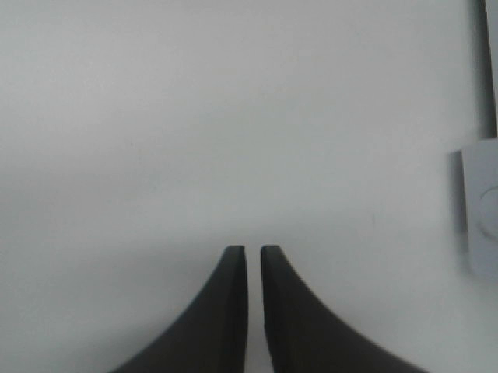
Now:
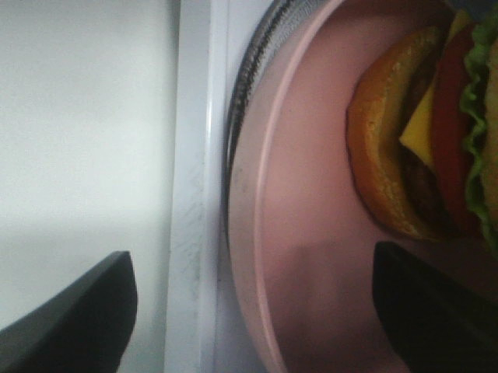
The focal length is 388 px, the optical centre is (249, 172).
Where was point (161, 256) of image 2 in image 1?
out of view
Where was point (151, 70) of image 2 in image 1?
out of view
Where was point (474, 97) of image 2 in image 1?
out of view
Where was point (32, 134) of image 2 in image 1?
out of view
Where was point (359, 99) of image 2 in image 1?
out of view
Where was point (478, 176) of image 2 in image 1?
out of view
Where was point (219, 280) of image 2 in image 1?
out of view
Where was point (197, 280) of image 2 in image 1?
out of view
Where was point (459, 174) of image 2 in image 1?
out of view
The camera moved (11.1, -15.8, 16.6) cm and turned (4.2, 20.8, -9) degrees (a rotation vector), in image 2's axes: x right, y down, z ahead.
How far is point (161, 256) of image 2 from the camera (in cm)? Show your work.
Match in image 1: out of view, so can't triangulate
Estimated depth ≈ 19.0 cm
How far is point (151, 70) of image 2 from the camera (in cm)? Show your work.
Match in image 1: out of view, so can't triangulate
Estimated depth ≈ 18.8 cm
